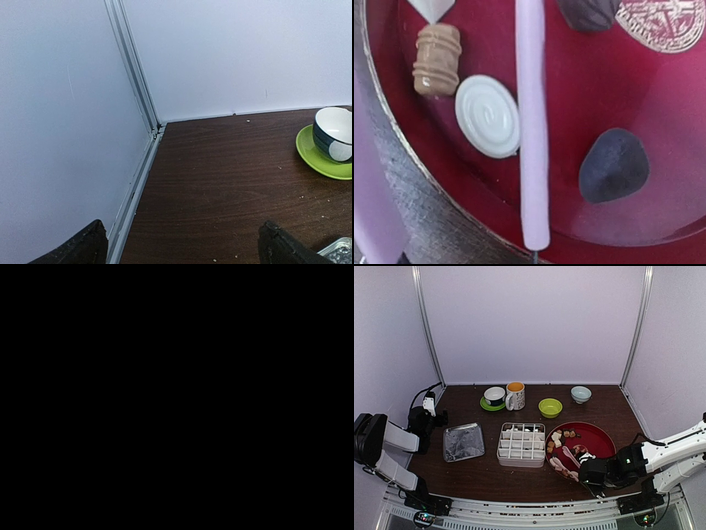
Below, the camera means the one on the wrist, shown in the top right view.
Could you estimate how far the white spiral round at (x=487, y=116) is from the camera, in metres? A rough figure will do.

0.12 metres.

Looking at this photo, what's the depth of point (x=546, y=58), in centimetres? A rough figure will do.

13 centimetres.

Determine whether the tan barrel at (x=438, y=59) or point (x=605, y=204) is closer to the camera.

The tan barrel at (x=438, y=59).

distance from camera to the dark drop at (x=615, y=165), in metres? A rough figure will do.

0.12 metres.

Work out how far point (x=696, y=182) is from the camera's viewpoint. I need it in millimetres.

147 millimetres.

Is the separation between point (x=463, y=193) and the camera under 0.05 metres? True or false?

False.

